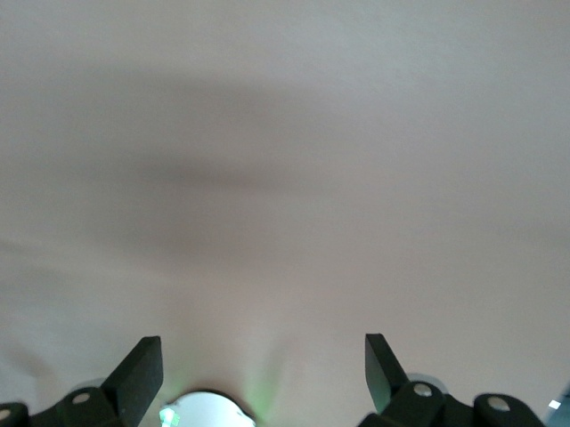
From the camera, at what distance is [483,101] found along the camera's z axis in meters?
0.455

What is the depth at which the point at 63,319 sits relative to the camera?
0.625 m

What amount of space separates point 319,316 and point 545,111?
1.484 ft

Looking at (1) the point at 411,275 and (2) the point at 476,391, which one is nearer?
(1) the point at 411,275

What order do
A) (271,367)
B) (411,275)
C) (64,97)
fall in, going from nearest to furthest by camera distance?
(64,97), (411,275), (271,367)

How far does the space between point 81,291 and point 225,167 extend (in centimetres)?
35.1

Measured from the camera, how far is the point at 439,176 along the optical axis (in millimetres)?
497

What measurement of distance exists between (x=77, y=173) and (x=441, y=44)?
1.763 feet

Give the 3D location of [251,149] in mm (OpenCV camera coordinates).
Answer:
(-51, -93, 492)

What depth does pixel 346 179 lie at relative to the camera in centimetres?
50.4

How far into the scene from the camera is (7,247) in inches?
22.39

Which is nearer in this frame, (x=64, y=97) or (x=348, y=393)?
(x=64, y=97)

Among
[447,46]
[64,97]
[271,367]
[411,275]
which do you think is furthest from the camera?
[271,367]

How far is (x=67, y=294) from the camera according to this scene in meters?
0.603

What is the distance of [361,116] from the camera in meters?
0.469

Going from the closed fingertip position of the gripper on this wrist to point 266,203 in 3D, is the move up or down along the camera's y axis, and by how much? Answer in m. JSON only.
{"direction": "up", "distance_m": 0.077}

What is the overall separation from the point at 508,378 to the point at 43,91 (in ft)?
2.983

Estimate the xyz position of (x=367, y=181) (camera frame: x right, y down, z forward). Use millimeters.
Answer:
(117, -48, 504)

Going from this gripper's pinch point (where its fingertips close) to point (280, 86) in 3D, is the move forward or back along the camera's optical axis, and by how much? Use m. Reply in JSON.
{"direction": "forward", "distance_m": 0.293}

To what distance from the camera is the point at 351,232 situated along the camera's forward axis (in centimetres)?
53.7

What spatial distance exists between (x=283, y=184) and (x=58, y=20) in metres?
0.359

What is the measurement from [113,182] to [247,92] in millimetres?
245

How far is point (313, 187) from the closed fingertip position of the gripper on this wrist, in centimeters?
36.4

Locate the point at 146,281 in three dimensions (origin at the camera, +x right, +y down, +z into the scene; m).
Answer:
(-0.240, 0.114, 0.585)

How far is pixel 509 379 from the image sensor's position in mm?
643

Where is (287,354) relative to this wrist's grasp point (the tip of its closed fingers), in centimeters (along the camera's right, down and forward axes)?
(1.1, 20.0, 47.5)

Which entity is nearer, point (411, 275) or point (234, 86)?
point (234, 86)
